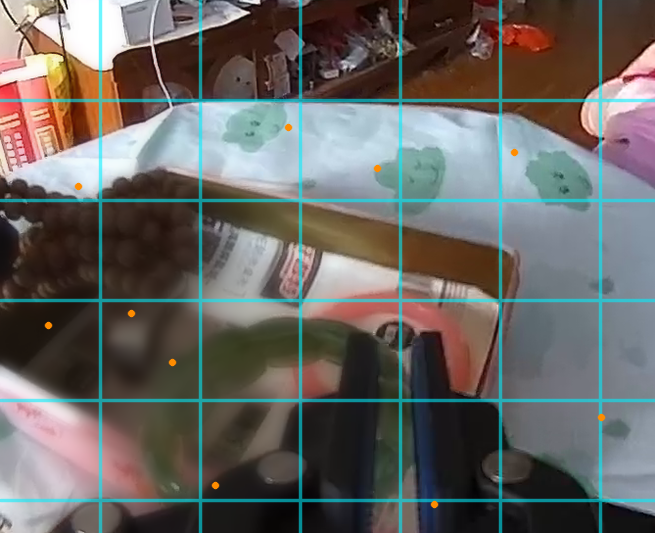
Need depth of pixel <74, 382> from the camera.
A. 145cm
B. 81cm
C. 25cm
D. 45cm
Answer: C. 25cm
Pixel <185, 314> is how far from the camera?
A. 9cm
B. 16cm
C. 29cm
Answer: C. 29cm
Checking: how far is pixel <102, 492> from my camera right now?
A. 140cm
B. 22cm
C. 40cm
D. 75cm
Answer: B. 22cm
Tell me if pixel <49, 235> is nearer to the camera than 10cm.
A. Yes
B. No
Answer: B. No
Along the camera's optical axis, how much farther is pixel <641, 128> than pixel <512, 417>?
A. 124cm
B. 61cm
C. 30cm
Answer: C. 30cm
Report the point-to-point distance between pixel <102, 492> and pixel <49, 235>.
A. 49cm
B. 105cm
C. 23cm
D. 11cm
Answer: D. 11cm
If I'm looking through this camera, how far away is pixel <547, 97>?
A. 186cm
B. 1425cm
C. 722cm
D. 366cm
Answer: A. 186cm
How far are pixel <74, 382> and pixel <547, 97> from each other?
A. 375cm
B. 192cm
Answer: B. 192cm
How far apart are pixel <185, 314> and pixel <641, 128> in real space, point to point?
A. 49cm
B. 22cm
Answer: A. 49cm
